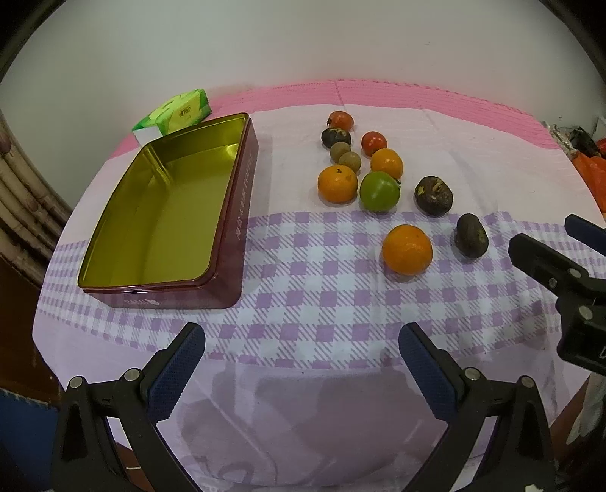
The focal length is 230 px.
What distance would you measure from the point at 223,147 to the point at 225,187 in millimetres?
93

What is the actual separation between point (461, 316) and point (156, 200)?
0.360 metres

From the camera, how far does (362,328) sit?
160mm

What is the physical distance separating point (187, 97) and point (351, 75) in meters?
0.344

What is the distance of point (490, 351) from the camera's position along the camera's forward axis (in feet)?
0.435

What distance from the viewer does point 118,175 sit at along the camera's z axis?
1.081ft

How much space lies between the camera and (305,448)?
12.1cm

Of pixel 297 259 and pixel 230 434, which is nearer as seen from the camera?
pixel 230 434

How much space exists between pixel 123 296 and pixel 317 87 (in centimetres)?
48.0

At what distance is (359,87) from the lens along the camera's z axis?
1.209 feet

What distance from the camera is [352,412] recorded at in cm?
13.1

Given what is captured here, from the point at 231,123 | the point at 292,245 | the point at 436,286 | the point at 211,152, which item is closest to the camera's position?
the point at 436,286

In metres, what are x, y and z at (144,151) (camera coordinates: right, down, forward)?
(-0.231, -0.155, 0.258)

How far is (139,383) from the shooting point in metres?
0.058

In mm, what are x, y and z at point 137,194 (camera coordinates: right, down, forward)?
(-224, -85, 252)

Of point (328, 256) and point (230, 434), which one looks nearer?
point (230, 434)

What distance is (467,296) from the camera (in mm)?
159
